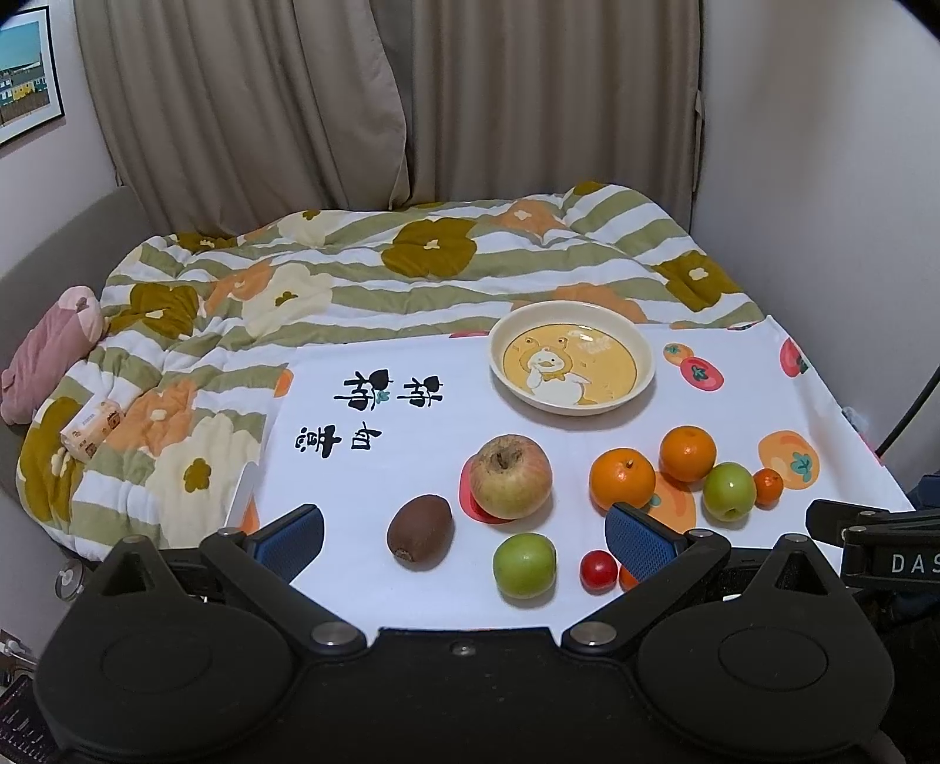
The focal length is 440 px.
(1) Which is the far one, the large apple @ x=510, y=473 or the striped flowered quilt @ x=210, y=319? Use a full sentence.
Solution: For the large apple @ x=510, y=473 versus the striped flowered quilt @ x=210, y=319, the deeper object is the striped flowered quilt.
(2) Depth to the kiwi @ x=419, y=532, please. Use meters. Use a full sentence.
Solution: The estimated depth of the kiwi @ x=419, y=532 from the camera is 0.349 m.
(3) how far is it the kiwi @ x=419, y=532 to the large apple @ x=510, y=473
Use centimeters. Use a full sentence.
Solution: In the real scene, the kiwi @ x=419, y=532 and the large apple @ x=510, y=473 are separated by 8.9 cm, point to point.
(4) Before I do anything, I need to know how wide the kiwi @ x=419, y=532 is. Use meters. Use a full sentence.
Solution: Side to side, the width of the kiwi @ x=419, y=532 is about 0.051 m.
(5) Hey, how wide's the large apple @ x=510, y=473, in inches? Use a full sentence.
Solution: Measured across, the large apple @ x=510, y=473 comes to 2.7 in.
